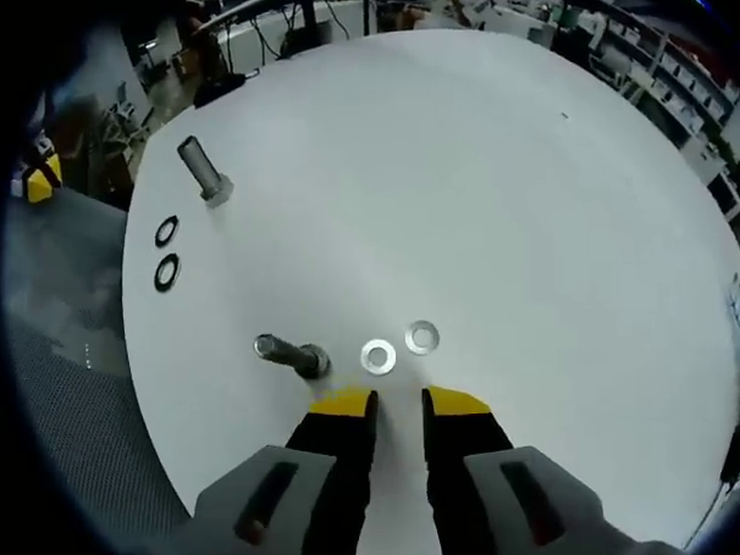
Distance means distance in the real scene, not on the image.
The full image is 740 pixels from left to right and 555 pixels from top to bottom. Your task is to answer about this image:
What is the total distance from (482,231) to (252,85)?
0.455m

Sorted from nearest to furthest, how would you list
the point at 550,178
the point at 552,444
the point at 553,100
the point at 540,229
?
the point at 552,444
the point at 540,229
the point at 550,178
the point at 553,100

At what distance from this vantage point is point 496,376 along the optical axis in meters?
0.129

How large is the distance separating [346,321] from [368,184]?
10.8cm

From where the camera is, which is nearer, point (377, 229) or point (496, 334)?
point (496, 334)

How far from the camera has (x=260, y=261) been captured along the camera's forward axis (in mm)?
172

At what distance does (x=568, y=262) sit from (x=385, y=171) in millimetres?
164

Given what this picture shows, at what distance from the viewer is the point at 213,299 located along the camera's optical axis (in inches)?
6.44

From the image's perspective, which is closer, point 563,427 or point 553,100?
point 563,427

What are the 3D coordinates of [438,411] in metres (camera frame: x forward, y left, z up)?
(0.084, -0.025, -0.050)

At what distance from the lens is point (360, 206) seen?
0.184 meters

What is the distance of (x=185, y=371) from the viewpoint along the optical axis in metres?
0.143

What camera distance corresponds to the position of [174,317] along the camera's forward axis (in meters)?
0.160

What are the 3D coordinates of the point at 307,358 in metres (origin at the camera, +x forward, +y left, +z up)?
(0.116, 0.030, -0.038)

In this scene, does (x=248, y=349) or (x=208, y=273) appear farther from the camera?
(x=208, y=273)

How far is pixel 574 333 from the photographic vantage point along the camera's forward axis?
132mm

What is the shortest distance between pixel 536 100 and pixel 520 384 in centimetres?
39.4

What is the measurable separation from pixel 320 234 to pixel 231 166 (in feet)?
0.487

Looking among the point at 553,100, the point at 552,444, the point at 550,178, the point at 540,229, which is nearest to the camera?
the point at 552,444

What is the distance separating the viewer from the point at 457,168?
0.196m

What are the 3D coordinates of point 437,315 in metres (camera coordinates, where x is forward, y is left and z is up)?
(0.148, -0.040, -0.022)

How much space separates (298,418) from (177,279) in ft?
0.495

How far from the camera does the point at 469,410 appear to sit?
8.2 centimetres
